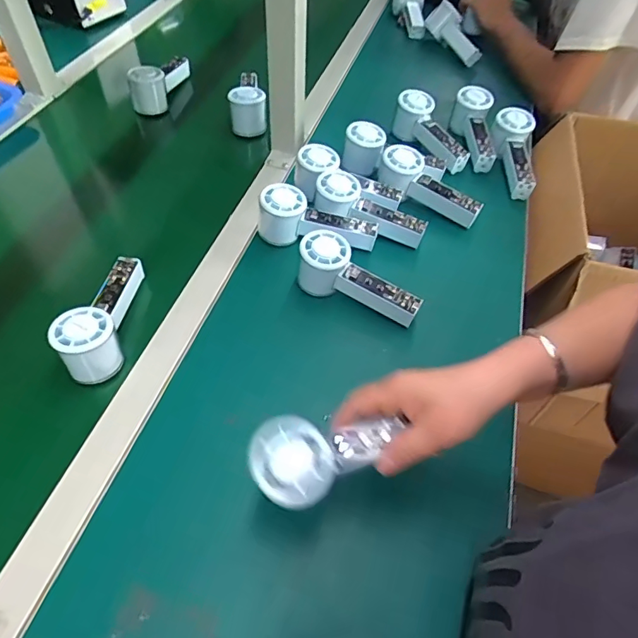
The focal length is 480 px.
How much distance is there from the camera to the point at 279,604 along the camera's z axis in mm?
398

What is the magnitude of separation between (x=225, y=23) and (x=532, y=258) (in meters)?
1.438

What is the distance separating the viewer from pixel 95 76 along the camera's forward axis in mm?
1046

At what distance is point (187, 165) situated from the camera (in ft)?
3.079

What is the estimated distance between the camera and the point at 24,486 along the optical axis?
0.504 metres

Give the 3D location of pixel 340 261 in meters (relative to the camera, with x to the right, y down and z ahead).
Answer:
(0.025, -0.066, 0.548)

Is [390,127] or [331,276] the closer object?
[331,276]

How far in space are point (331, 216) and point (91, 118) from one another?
0.840 m

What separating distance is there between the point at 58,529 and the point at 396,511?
292 millimetres

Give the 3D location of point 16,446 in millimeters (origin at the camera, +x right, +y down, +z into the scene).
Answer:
(-323, 136, 510)

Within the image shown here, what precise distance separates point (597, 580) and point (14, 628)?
0.401 metres

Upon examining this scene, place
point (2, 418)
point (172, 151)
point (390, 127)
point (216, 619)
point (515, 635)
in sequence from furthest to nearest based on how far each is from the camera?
point (172, 151)
point (390, 127)
point (2, 418)
point (216, 619)
point (515, 635)

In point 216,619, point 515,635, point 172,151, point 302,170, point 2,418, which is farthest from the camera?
point 172,151

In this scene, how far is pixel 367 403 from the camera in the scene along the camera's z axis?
0.383 metres

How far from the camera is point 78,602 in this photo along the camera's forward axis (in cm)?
36.0

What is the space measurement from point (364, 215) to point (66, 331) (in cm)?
37.6

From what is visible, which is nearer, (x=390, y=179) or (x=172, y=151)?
(x=390, y=179)

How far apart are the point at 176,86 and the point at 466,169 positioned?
546mm

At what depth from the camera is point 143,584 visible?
379 millimetres

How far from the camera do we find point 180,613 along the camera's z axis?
0.378m

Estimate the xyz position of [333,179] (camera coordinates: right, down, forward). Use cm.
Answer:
(1.9, -18.4, 63.0)

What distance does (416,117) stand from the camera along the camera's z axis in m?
0.788

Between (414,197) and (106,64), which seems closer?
(414,197)
